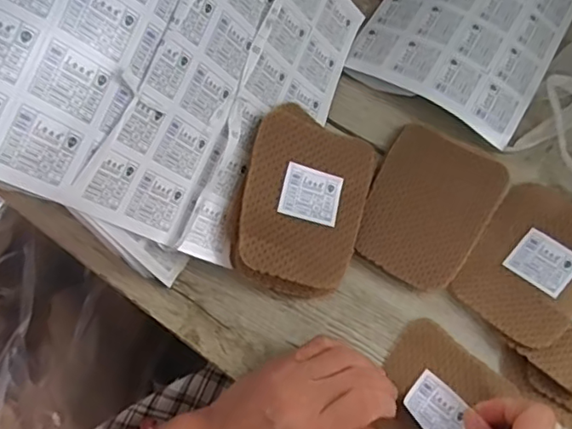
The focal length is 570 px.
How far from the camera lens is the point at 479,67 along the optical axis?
0.490 m

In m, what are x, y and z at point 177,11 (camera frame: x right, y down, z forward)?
(-0.068, -0.129, 0.361)

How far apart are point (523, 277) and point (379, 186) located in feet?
0.428

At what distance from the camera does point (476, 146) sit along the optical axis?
0.479 metres

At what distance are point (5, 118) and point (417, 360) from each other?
31.1 cm

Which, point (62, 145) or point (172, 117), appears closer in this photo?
point (62, 145)

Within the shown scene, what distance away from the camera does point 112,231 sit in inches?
14.91

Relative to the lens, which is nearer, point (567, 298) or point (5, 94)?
point (5, 94)

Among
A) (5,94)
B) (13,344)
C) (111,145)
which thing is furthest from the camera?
(13,344)

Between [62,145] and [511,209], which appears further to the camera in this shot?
[511,209]

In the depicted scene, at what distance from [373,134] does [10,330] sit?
0.414 m

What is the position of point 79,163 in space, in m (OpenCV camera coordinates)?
(-0.120, -0.030, 0.336)

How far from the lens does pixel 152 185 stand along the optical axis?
0.385 meters

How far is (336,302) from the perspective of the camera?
0.434 m

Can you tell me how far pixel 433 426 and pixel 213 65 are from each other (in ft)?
0.962

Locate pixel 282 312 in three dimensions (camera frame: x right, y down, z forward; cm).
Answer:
(-0.2, 7.4, 43.0)

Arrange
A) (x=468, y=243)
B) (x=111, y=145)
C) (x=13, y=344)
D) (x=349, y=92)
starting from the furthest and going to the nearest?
(x=13, y=344), (x=349, y=92), (x=468, y=243), (x=111, y=145)

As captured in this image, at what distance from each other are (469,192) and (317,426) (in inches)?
8.79

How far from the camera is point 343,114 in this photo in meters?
0.496

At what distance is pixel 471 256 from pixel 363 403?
0.164 metres

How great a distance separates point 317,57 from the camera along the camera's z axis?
478 mm

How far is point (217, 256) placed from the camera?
16.84 inches

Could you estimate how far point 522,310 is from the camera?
418mm
